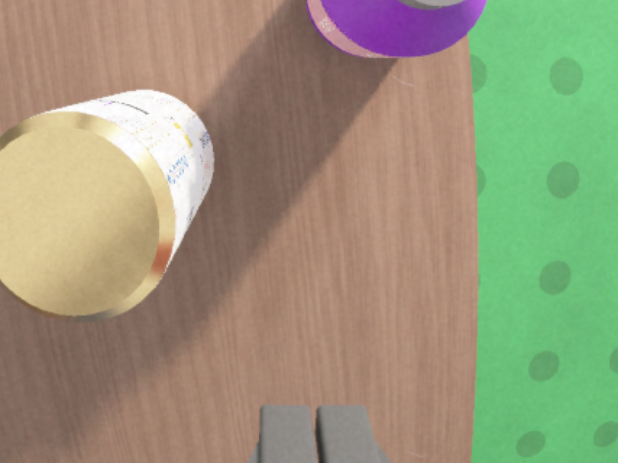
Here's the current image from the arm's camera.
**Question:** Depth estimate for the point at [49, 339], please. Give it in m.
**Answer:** Roughly 0.316 m from the viewpoint.

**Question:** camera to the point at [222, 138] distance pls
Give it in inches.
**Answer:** The depth is 11.5 in.

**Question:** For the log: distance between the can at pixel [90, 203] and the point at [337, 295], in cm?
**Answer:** My estimate is 16.6 cm.

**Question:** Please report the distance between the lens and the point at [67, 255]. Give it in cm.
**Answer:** Depth: 17.9 cm.

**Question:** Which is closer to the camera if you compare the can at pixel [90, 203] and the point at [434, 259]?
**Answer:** The can at pixel [90, 203] is closer.

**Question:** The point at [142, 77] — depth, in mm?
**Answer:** I'd estimate 283 mm.

